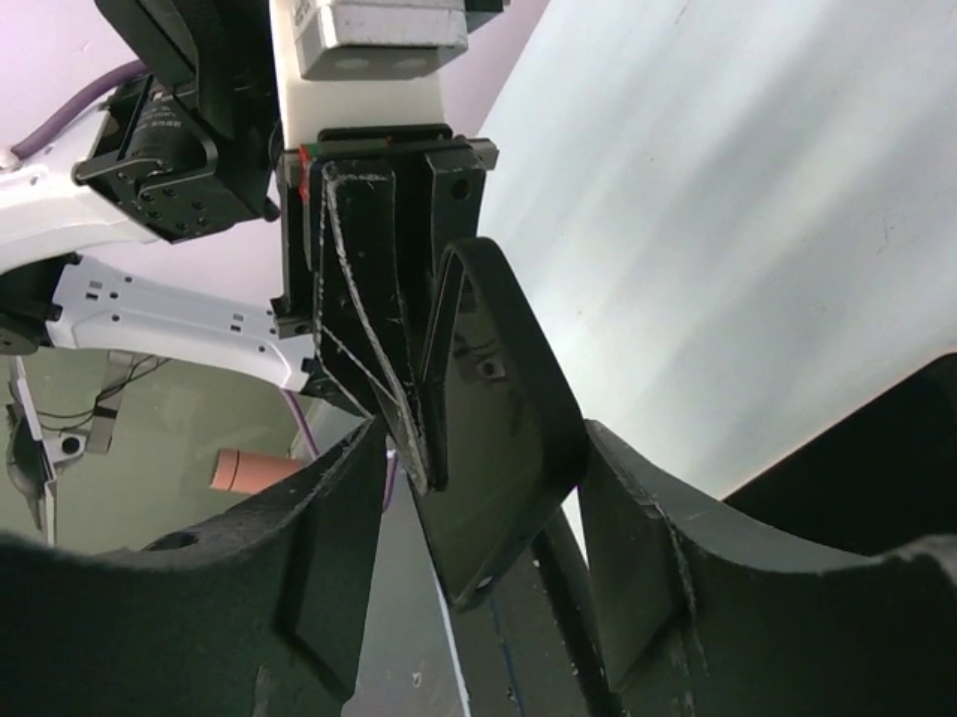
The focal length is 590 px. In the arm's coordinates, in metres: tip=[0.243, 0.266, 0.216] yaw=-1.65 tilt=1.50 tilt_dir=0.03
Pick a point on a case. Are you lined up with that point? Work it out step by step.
Case: pixel (501, 433)
Spot straight below the gripper: (504, 435)
Error right in the image ≈ -0.003 m
Error up in the image ≈ 0.002 m
Image right, in the arm's axes = (cos(yaw), sin(yaw)) = (cos(-1.65), sin(-1.65)) = (-0.079, -0.997)
Image up, in the arm's axes = (-sin(yaw), cos(yaw)) = (0.997, -0.079)
Move = error right × image right + error up × image up = -0.003 × (-0.079, -0.997) + 0.002 × (0.997, -0.079) = (0.002, 0.003) m
Goal = tip + move = (0.243, 0.266) + (0.002, 0.003) = (0.245, 0.269) m
Distance to move = √(0.002² + 0.003²) = 0.004 m
Lined up (within 0.02 m)? 0.004 < 0.02, so yes
